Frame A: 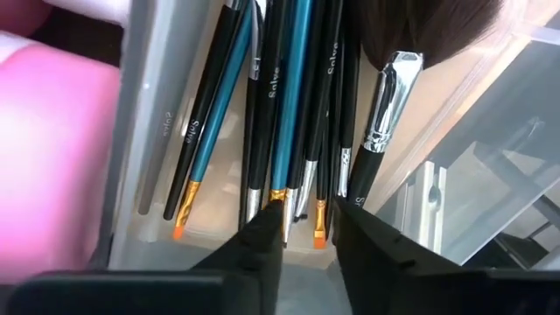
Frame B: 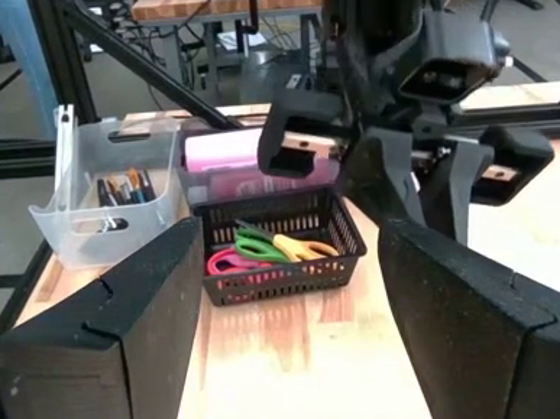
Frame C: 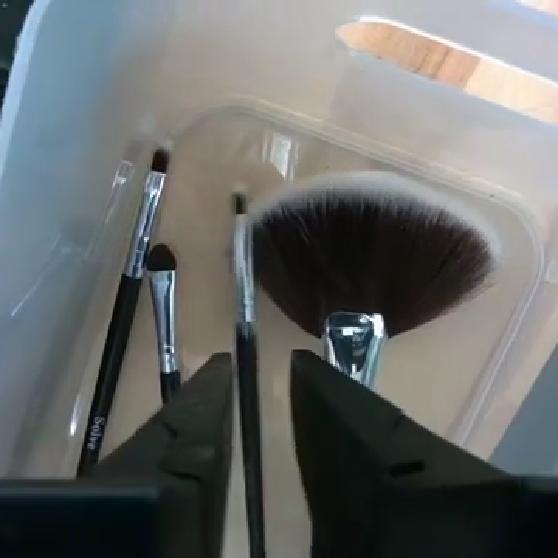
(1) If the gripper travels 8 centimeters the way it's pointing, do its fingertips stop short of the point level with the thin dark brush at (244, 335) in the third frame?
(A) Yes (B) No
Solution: (B) No
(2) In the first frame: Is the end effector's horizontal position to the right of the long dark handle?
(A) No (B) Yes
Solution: (A) No
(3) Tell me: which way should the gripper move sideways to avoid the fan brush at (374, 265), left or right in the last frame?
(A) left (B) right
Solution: (A) left
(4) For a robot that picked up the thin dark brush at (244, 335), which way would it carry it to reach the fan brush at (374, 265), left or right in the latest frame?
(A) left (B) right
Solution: (B) right
